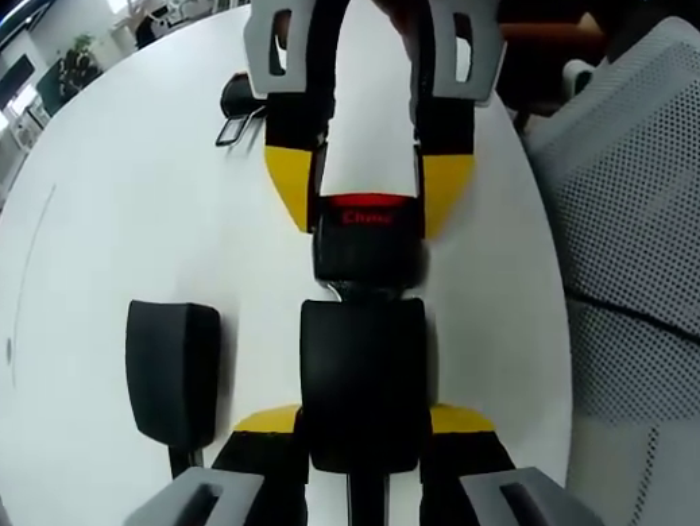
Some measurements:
> How far away from the viewer does pixel 277,328 sit?
13.9 centimeters.
> Compute the norm of the vector from pixel 221,429 to pixel 130,317.
7.5 centimeters.
> I'm trying to tell which is farther from the camera, pixel 533,335 or pixel 374,182.
Pixel 374,182.
> Nearer to camera: pixel 217,86, or pixel 221,429?
Pixel 221,429.
